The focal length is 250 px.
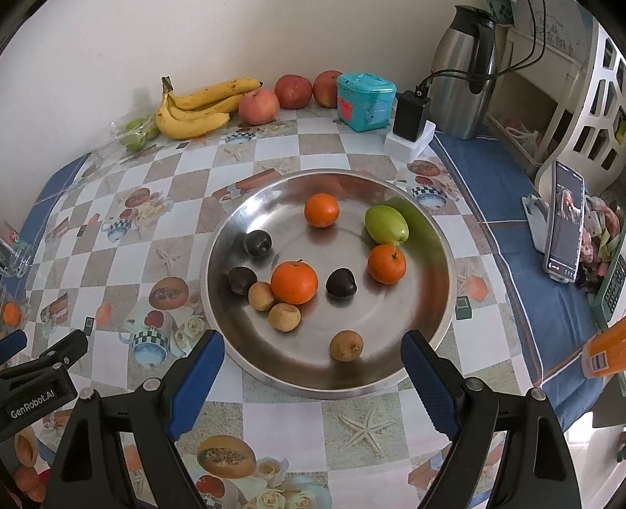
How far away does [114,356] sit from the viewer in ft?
0.64

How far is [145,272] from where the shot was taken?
0.832ft

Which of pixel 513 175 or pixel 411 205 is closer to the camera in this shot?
pixel 411 205

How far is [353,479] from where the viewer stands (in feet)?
0.45

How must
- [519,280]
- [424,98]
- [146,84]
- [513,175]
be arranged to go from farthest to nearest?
[146,84] > [513,175] > [424,98] > [519,280]

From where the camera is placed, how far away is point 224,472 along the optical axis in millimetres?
138

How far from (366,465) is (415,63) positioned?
69.0 cm

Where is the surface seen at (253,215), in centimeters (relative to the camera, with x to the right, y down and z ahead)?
(-6.4, -4.3, 26.7)

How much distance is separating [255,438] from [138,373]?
138mm

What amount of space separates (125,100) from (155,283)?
0.53m

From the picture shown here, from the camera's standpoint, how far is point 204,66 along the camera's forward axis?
1.294 feet

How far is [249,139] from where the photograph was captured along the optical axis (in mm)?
375

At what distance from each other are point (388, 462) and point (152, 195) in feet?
1.45

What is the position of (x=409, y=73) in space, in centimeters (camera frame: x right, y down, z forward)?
(22.2, -42.0, 43.8)

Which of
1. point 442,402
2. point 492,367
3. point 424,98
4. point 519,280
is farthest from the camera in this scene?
point 424,98

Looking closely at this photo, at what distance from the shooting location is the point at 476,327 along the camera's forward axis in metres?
0.21

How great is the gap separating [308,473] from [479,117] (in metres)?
0.59

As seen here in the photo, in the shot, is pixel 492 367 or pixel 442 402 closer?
pixel 442 402

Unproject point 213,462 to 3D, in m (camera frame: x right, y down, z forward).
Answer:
(-0.083, 0.172, 0.144)

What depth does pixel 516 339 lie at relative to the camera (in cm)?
19.3

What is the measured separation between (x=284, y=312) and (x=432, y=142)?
0.37m

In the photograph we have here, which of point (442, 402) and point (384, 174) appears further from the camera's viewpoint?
point (384, 174)

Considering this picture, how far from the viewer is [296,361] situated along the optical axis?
0.652 ft
